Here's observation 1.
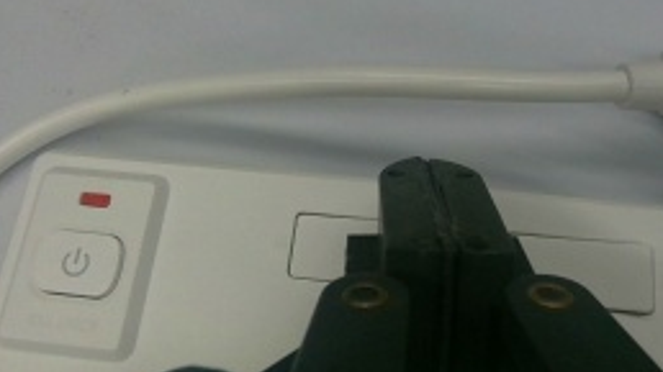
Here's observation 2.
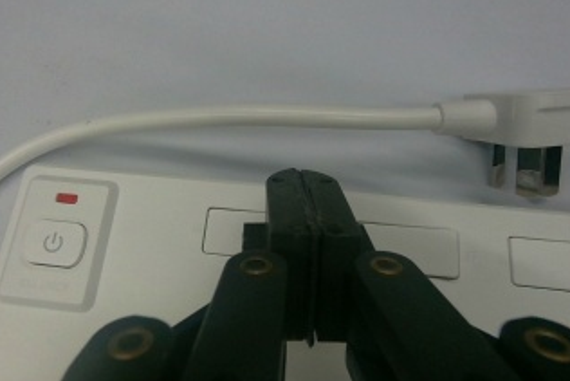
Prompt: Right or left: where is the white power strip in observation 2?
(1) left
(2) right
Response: 1

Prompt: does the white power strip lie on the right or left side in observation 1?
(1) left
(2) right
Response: 1

